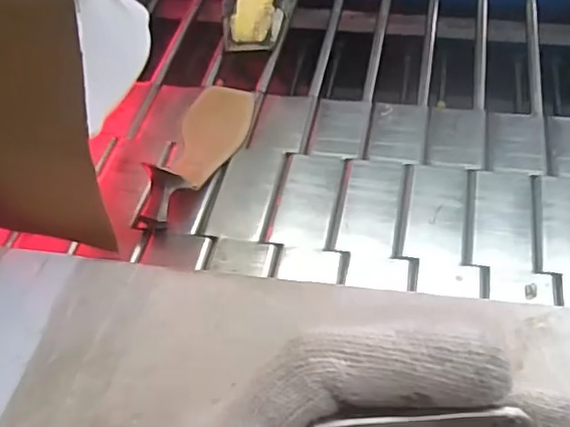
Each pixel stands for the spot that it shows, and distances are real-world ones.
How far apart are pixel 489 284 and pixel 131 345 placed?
0.310 metres

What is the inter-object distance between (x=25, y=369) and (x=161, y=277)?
0.393 ft

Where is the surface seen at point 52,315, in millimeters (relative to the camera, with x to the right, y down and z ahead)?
(-179, 82, 461)

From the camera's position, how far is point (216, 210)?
0.603m

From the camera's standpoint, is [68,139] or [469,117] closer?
[68,139]

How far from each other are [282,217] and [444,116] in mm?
232

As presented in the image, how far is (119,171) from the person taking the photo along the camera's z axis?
640mm

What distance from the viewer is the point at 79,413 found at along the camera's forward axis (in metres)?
0.407

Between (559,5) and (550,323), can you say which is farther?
(559,5)

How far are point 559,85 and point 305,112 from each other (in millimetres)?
552

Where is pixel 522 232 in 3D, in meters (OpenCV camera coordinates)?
(0.227, 0.020, 0.556)

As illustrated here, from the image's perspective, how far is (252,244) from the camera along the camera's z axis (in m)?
0.567

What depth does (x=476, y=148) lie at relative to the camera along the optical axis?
0.638 metres

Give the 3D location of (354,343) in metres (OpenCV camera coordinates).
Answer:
(0.019, 0.035, 0.153)

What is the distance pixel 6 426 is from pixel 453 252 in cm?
39.6

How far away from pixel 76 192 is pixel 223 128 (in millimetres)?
248

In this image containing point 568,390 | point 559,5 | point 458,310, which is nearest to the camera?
point 568,390

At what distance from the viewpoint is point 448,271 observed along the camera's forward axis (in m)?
0.531

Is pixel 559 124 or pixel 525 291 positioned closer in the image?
pixel 525 291

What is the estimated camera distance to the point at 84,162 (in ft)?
1.464

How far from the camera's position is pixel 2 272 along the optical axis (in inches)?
19.18

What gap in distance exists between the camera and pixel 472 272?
526 millimetres

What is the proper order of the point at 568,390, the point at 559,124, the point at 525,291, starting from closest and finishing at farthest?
the point at 568,390, the point at 525,291, the point at 559,124
